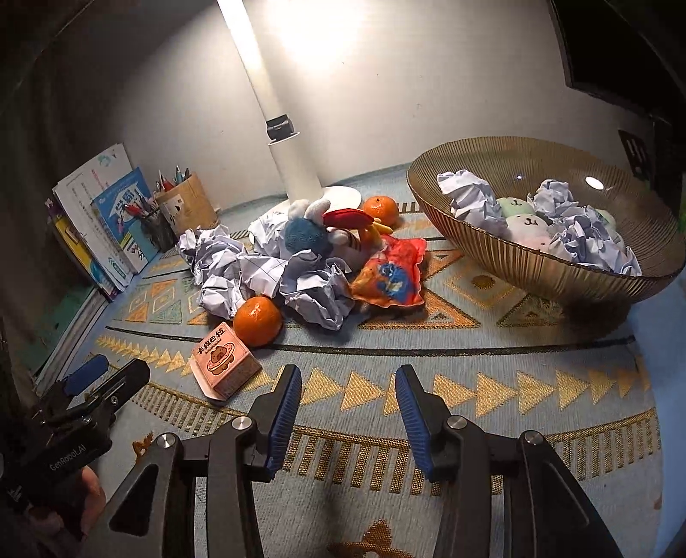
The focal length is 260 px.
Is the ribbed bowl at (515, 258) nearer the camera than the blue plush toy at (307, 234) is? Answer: Yes.
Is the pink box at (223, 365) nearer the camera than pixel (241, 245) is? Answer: Yes.
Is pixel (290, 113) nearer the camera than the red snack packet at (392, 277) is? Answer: No.
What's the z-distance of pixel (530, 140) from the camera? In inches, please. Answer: About 8.7 inches.
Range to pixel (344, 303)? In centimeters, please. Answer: About 19.0 centimeters.
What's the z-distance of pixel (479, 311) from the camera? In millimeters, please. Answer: About 173 millimeters.
